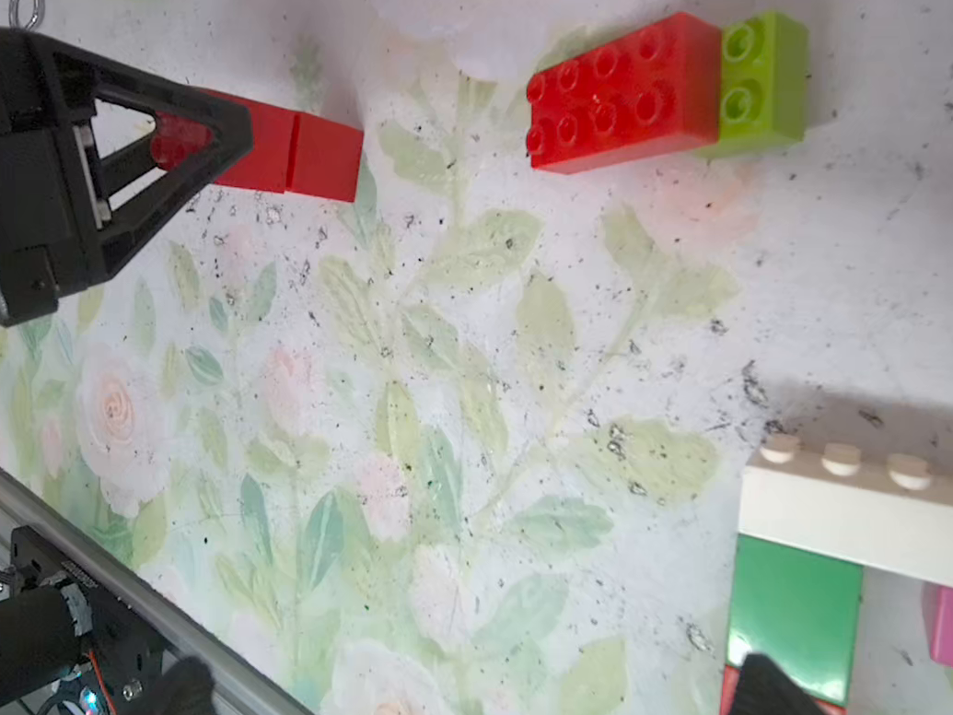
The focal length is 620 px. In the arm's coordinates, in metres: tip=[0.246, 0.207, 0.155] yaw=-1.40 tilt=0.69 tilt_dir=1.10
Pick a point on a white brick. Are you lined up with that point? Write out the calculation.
White brick: pixel (852, 506)
Going straight down, the gripper lands at: (703, 462)
Gap right in the picture ≈ 0.045 m
Gap up in the picture ≈ 0.003 m
Picture right, in the arm's axes = (cos(yaw), sin(yaw)) = (cos(-1.40), sin(-1.40)) = (0.170, -0.985)
Picture up, in the arm's axes = (-sin(yaw), cos(yaw)) = (0.985, 0.170)
Move = gap right × picture right + gap up × picture up = 0.045 × (0.170, -0.985) + 0.003 × (0.985, 0.170) = (0.011, -0.044) m
Goal = tip + move = (0.246, 0.207) + (0.011, -0.044) = (0.257, 0.163) m
Distance to move = √(0.011² + (-0.044)²) = 0.045 m
Lined up (within 0.02 m)? 0.045 ≥ 0.02, so no
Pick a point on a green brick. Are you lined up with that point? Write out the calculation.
Green brick: pixel (796, 591)
Going straight down, the gripper lands at: (703, 462)
Gap right in the picture ≈ 0.033 m
Gap up in the picture ≈ -0.022 m
Picture right, in the arm's axes = (cos(yaw), sin(yaw)) = (cos(-1.40), sin(-1.40)) = (0.170, -0.985)
Picture up, in the arm's axes = (-sin(yaw), cos(yaw)) = (0.985, 0.170)
Move = gap right × picture right + gap up × picture up = 0.033 × (0.170, -0.985) + (-0.022) × (0.985, 0.170) = (-0.016, -0.036) m
Goal = tip + move = (0.246, 0.207) + (-0.016, -0.036) = (0.230, 0.171) m
Distance to move = √((-0.016)² + (-0.036)²) = 0.039 m
Lined up (within 0.02 m)? 0.039 ≥ 0.02, so no
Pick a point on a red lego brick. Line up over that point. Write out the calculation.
Red lego brick: pixel (625, 103)
Going straight down, the gripper lands at: (703, 462)
Gap right in the picture ≈ -0.020 m
Gap up in the picture ≈ 0.110 m
Picture right, in the arm's axes = (cos(yaw), sin(yaw)) = (cos(-1.40), sin(-1.40)) = (0.170, -0.985)
Picture up, in the arm's axes = (-sin(yaw), cos(yaw)) = (0.985, 0.170)
Move = gap right × picture right + gap up × picture up = -0.020 × (0.170, -0.985) + 0.110 × (0.985, 0.170) = (0.105, 0.038) m
Goal = tip + move = (0.246, 0.207) + (0.105, 0.038) = (0.351, 0.245) m
Distance to move = √(0.105² + 0.038²) = 0.112 m
Lined up before moving (within 0.02 m)? 0.112 ≥ 0.02, so no
